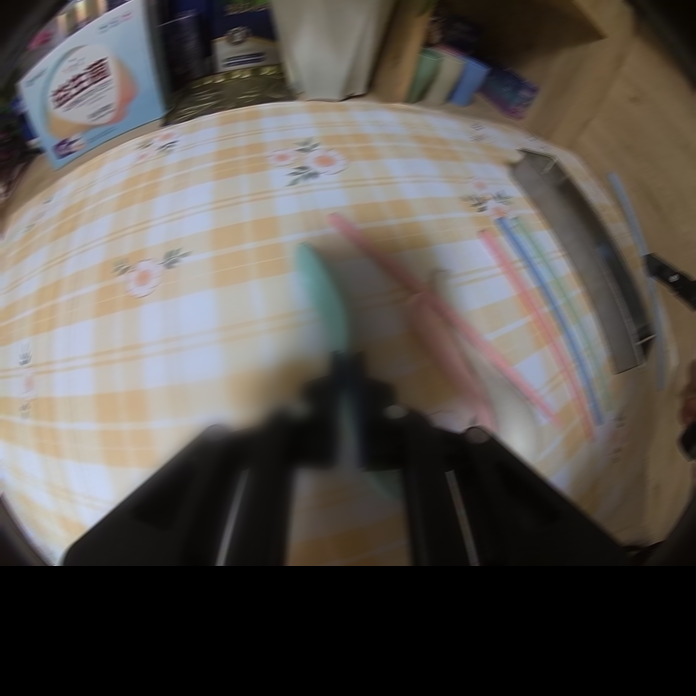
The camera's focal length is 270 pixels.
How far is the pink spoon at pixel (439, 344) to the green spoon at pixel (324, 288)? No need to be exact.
79 millimeters
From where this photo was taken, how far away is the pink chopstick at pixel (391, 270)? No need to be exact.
175 millimeters
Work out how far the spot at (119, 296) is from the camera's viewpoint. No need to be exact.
138 millimeters
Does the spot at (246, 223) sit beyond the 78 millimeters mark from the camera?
yes
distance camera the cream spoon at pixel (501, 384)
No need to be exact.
149 millimeters
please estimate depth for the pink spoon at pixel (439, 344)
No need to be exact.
156 millimeters
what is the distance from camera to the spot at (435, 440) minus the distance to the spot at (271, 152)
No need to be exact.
-153 millimeters
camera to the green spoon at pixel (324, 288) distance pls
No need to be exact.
143 millimeters
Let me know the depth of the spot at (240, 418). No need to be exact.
122 millimeters
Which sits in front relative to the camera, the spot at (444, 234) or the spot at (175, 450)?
the spot at (175, 450)
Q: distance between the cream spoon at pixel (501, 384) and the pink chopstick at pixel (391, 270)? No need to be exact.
108 millimeters
